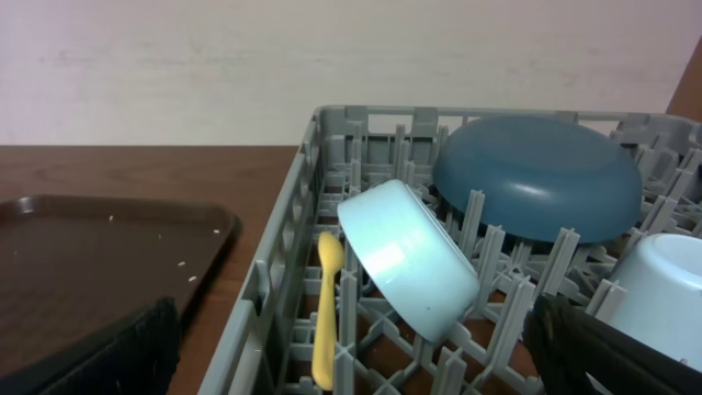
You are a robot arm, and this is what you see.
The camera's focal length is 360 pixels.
Quick one: fingertip distance to the bowl at (420, 270)?

0.12 meters

Please say whether the spoon lies to the right of the robot's hand.

no

remaining fingertip advance to the spoon?

0.21 meters

